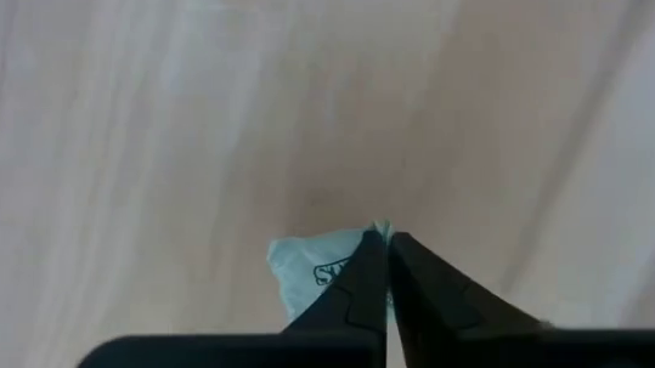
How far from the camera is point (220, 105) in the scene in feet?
0.375

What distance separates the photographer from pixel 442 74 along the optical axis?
0.113 m

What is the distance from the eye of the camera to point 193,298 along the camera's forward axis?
5.07 inches

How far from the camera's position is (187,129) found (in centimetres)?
11.6

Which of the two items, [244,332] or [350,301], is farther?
[244,332]

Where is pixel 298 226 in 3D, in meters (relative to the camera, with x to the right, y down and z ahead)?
(-0.009, 0.013, 0.124)

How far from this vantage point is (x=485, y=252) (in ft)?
0.416

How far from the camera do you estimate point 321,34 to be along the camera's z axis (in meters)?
0.110

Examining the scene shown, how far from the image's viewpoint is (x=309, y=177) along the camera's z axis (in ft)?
0.393

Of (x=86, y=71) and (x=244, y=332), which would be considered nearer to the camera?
(x=86, y=71)

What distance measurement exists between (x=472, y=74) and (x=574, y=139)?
3.9 cm

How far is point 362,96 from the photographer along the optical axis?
0.375ft

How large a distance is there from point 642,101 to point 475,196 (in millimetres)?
59

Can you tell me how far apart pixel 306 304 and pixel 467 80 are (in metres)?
0.084

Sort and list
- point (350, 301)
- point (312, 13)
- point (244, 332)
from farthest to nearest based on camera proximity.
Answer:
point (244, 332) → point (312, 13) → point (350, 301)

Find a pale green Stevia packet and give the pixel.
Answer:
[314,266]

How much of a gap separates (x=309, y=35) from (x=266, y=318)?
0.090m

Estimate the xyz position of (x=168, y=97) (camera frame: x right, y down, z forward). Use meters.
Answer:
(-0.045, -0.025, 0.113)
